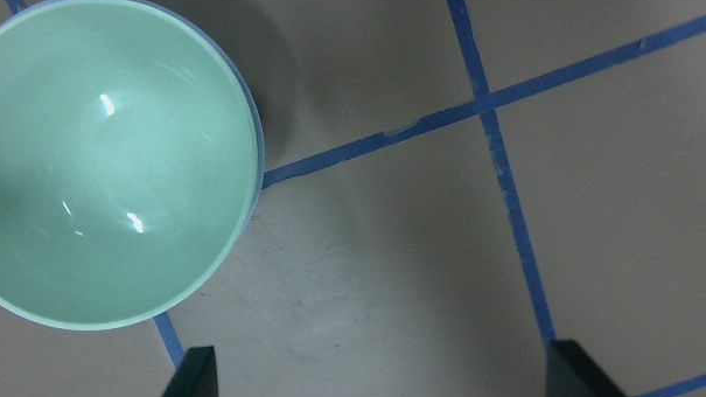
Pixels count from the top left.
[INFO] range to the bowl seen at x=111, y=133 from gripper tips: 22.7 centimeters.
